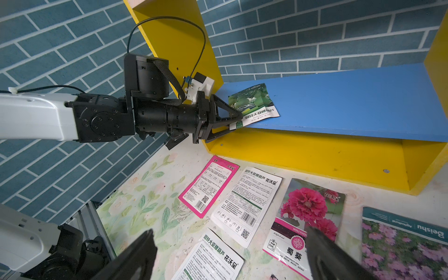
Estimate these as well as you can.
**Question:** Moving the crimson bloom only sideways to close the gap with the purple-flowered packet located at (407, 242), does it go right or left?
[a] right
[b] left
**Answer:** [a] right

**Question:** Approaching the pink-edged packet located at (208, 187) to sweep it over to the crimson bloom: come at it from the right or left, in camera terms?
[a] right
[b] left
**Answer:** [b] left

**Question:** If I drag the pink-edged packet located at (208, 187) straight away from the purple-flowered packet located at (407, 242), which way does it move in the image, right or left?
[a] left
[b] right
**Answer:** [a] left

